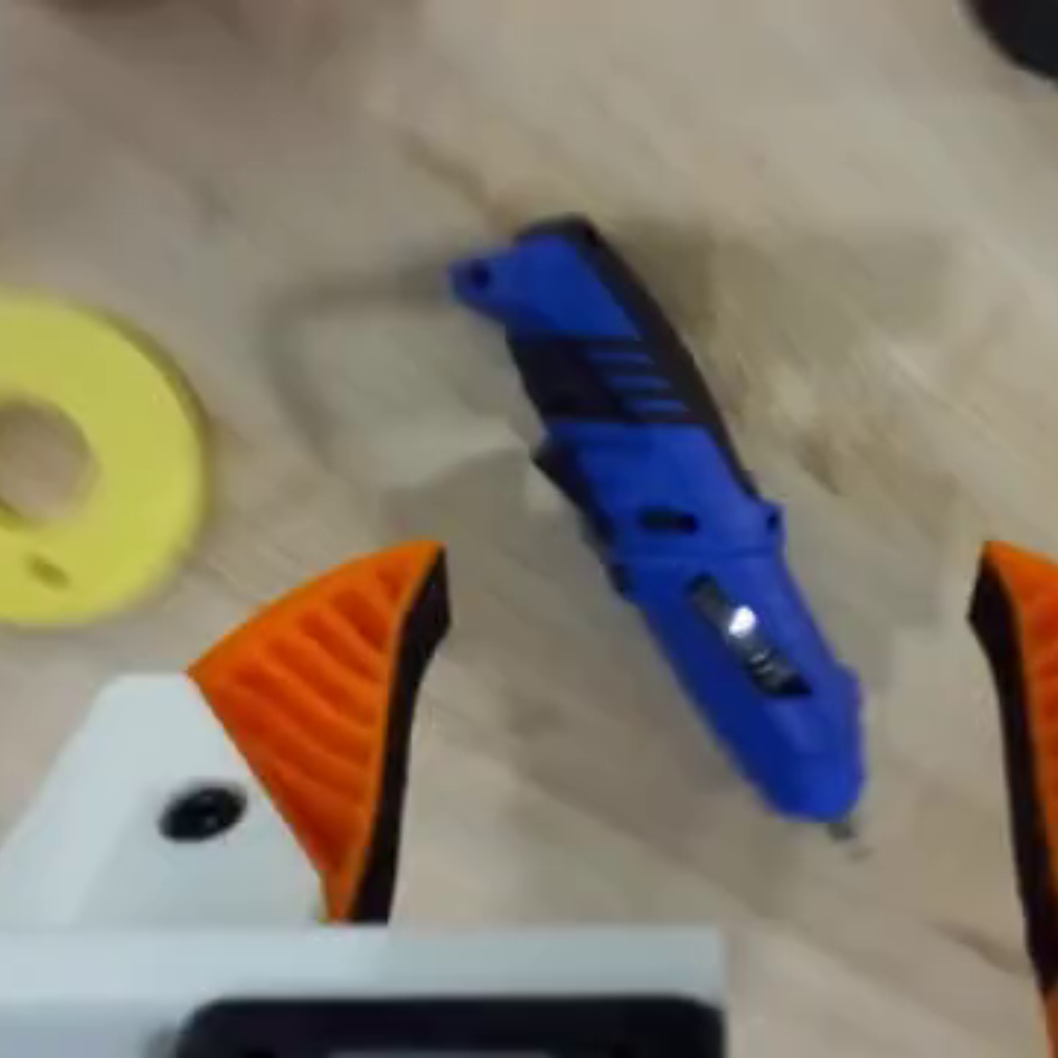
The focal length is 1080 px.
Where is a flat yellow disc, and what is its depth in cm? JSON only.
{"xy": [19, 456], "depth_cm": 30.0}
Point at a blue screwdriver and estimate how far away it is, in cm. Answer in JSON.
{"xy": [671, 530], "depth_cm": 30.9}
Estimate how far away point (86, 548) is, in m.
0.297
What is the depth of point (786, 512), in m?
0.356
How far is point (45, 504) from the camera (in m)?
0.304
